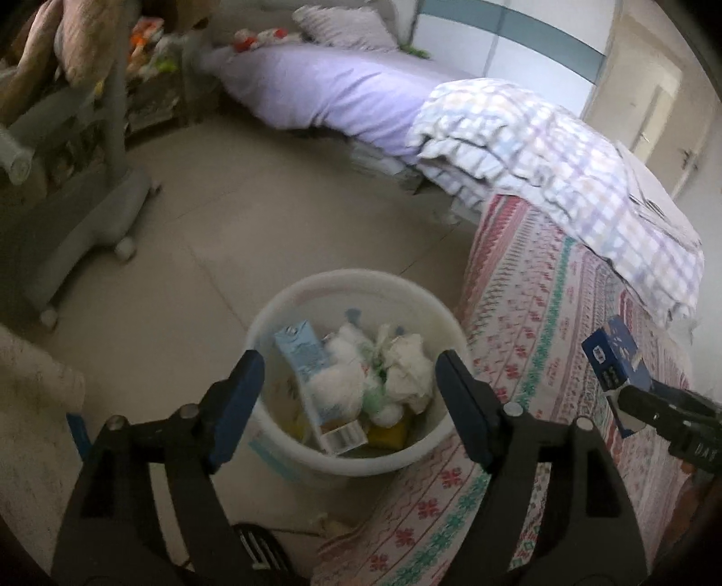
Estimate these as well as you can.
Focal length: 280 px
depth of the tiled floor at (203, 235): 653mm
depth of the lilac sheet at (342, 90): 592mm
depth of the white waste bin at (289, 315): 255mm
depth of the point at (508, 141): 353mm
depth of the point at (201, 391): 430mm
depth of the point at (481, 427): 67mm
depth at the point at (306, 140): 1033mm
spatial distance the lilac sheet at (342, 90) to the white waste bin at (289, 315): 627mm
